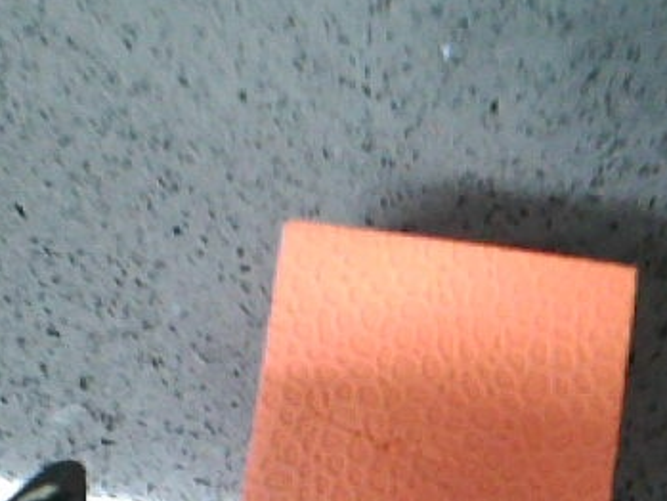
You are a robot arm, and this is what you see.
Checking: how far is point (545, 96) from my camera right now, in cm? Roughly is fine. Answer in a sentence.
The range from the camera to point (545, 96) is 20cm.
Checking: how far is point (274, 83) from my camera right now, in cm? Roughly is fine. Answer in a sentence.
The range from the camera to point (274, 83) is 21cm.
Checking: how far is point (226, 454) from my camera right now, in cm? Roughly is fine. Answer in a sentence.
The range from the camera to point (226, 454) is 20cm.
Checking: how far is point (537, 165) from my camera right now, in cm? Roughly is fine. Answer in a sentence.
The range from the camera to point (537, 165) is 20cm.
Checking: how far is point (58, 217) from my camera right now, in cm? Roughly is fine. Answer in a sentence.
The range from the camera to point (58, 217) is 21cm.
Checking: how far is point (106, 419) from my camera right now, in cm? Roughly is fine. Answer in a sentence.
The range from the camera to point (106, 419) is 21cm.
